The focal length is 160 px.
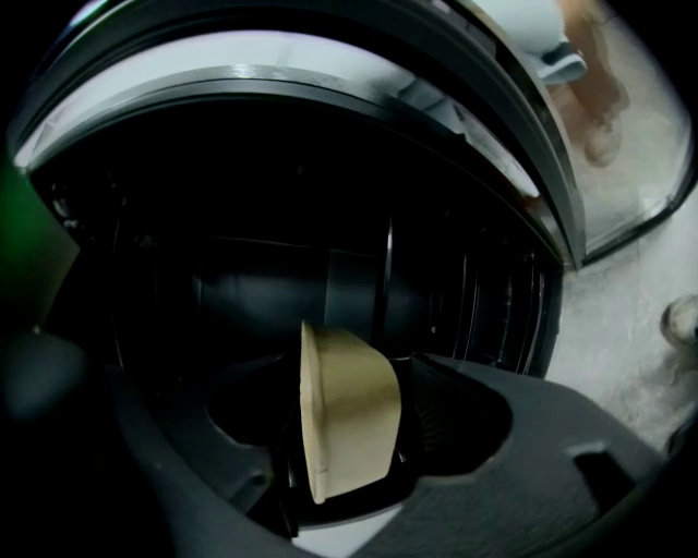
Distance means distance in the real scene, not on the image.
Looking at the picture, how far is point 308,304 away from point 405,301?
0.717ft

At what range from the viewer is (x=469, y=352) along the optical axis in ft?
1.201

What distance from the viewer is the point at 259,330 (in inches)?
11.50

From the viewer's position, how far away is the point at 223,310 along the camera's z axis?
27.4cm

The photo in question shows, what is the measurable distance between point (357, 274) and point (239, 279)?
231 mm

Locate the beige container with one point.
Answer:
[347, 398]

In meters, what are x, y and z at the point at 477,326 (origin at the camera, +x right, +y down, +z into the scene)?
(0.338, 0.132, 0.366)

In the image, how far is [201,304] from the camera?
10.31 inches

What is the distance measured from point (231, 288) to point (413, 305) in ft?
1.304

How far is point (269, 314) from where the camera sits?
297 millimetres

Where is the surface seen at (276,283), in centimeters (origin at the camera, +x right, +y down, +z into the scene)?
(-14.1, 1.3, 29.8)

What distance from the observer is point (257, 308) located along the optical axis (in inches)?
11.46

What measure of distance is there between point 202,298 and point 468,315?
0.615 meters

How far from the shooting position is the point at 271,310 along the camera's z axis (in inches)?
11.68

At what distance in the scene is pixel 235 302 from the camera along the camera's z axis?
28.0 cm
